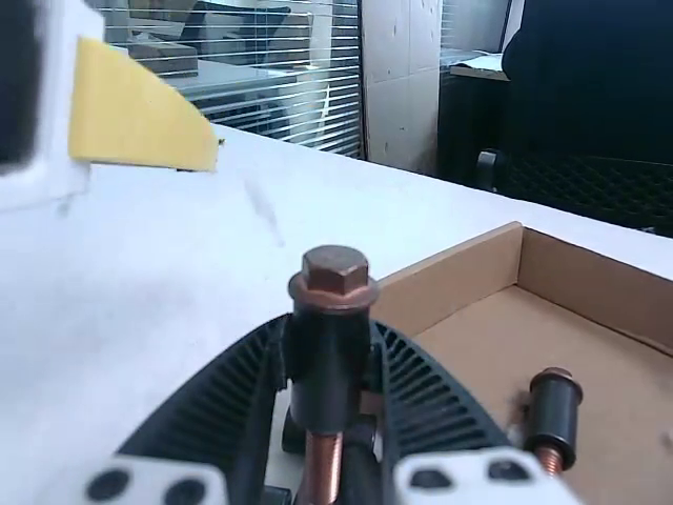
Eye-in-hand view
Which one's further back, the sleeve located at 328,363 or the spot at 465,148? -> The spot at 465,148
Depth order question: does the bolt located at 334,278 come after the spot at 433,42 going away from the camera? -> No
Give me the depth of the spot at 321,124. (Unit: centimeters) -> Approximately 110.8 centimeters
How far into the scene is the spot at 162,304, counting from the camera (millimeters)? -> Approximately 264 millimeters
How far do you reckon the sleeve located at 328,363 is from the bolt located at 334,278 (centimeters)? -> Approximately 2.2 centimeters
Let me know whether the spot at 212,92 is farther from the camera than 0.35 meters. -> Yes
